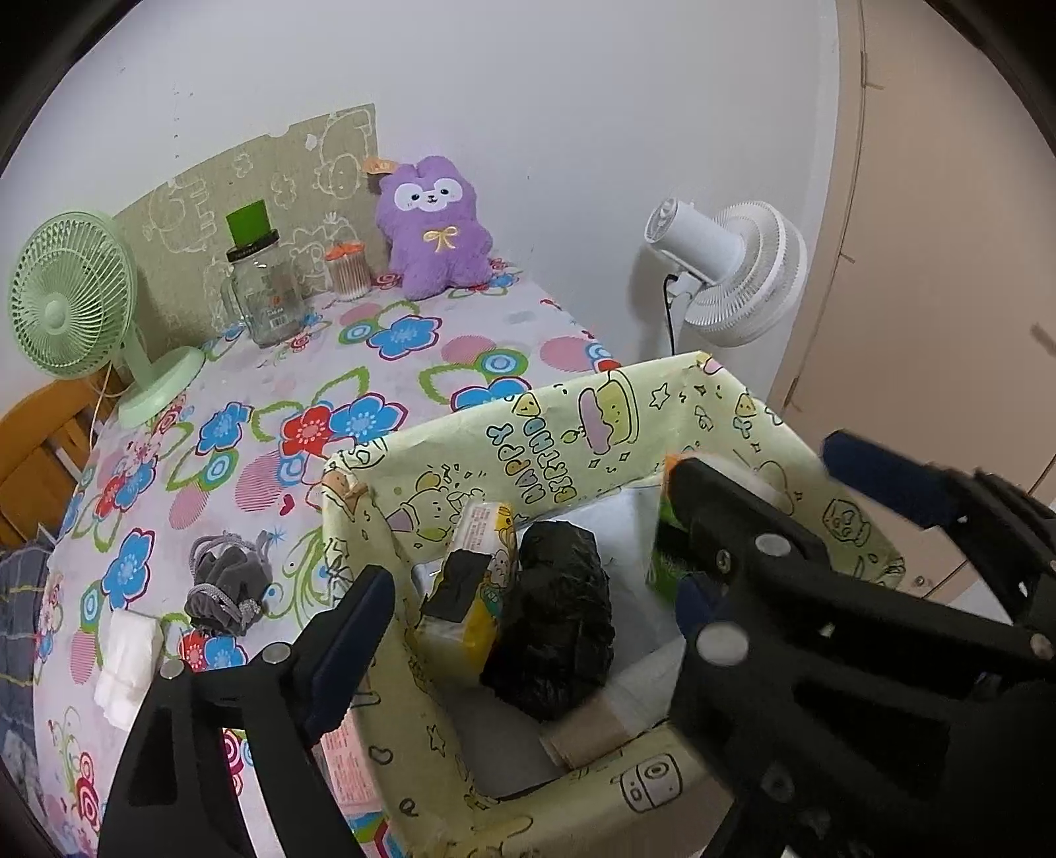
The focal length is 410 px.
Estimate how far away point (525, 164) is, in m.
0.52
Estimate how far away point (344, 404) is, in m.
0.34
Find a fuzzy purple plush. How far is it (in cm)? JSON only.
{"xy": [427, 206], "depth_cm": 43.3}
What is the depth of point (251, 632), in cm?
19.4
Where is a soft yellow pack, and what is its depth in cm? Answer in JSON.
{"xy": [456, 629], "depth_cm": 13.9}
